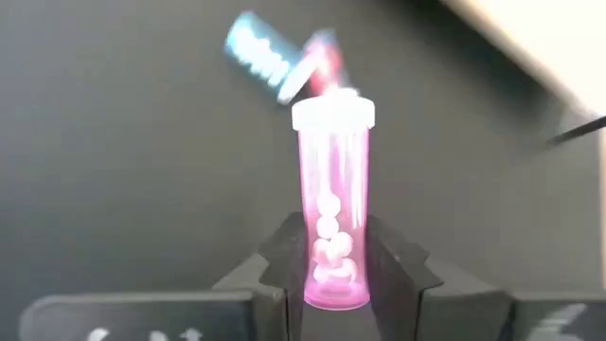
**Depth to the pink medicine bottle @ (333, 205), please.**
Estimated at 8.7 cm.

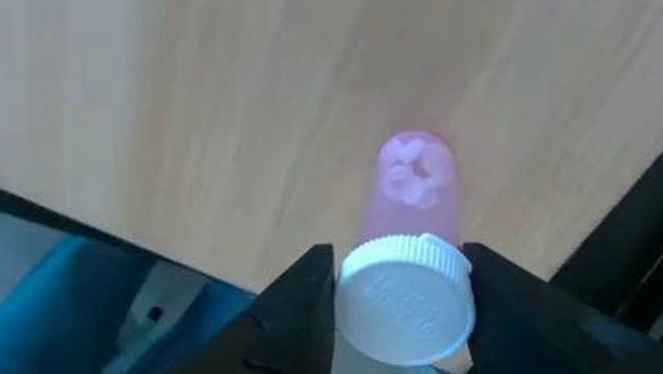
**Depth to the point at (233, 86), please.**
Estimated at 14.9 cm.

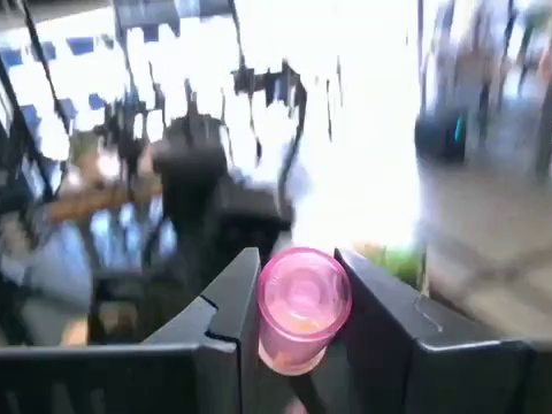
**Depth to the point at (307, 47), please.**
Estimated at 336.6 cm.

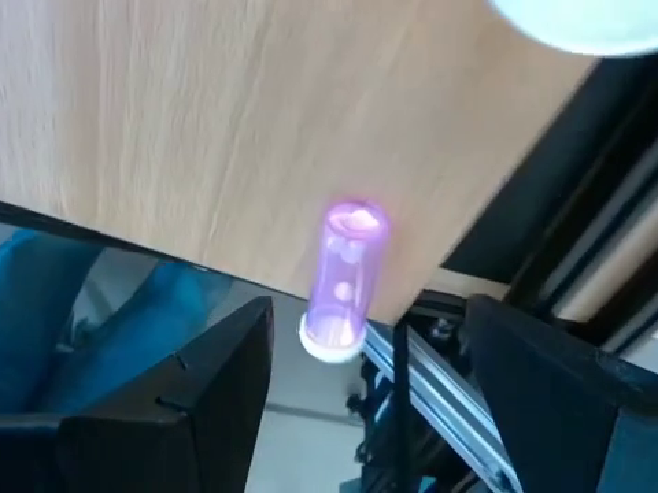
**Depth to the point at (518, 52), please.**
Estimated at 12.2 cm.

